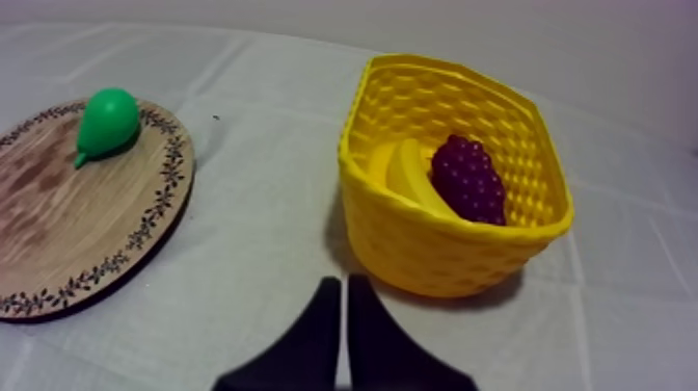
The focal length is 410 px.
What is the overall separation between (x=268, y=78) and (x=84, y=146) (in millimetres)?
257

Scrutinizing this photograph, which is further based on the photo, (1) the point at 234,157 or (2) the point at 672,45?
(2) the point at 672,45

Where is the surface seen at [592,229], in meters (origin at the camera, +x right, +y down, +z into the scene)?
(0.266, 0.037, 0.409)

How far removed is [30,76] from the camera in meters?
0.454

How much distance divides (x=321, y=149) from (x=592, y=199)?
1.107 ft

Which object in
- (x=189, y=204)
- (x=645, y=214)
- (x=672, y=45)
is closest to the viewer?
(x=189, y=204)

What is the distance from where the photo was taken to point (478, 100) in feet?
1.337

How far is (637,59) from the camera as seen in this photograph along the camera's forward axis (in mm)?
556

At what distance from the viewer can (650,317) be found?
0.329 m

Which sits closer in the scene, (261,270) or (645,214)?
(261,270)

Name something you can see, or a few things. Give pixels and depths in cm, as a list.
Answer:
- pear [108, 123]: 34.0 cm
- banana [408, 172]: 37.0 cm
- basket [415, 244]: 26.1 cm

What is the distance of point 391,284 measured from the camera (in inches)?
12.59

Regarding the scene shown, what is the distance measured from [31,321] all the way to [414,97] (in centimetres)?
41.8

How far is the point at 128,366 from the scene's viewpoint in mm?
230

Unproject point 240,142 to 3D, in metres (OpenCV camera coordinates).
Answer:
(-0.127, -0.057, 0.412)

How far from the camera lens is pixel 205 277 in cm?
29.5

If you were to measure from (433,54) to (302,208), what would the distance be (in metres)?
0.386

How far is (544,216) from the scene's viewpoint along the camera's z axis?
308mm
